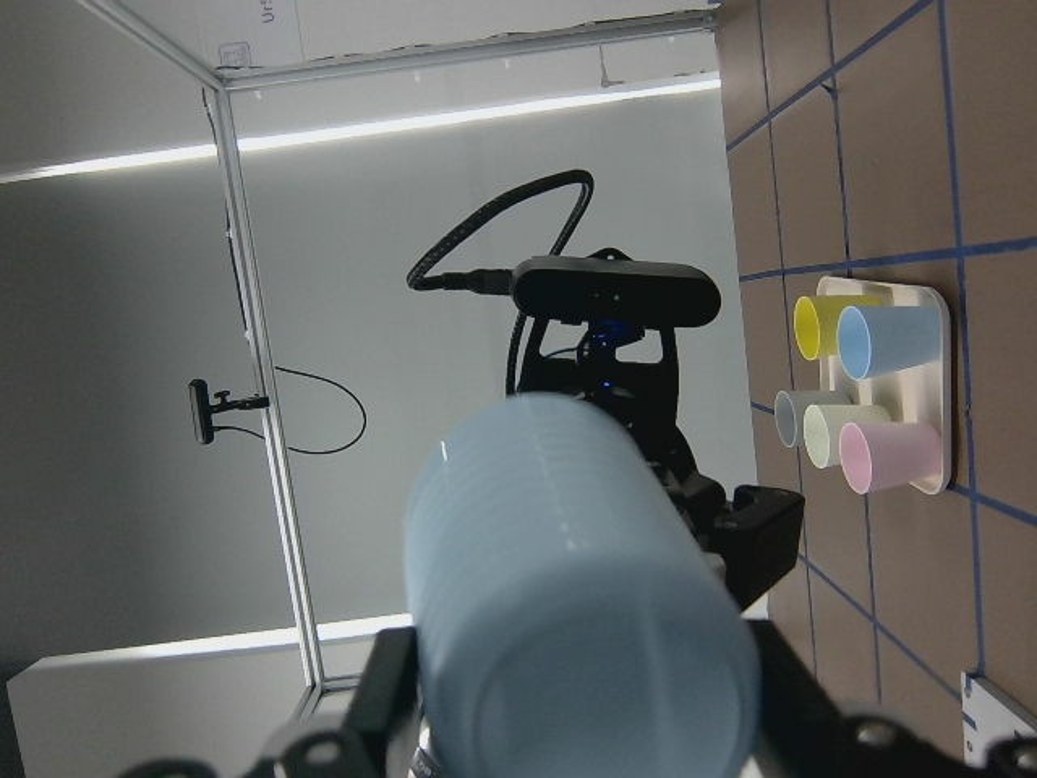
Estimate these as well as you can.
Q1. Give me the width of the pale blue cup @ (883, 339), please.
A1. 65 mm

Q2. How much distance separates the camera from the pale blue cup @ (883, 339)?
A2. 736 mm

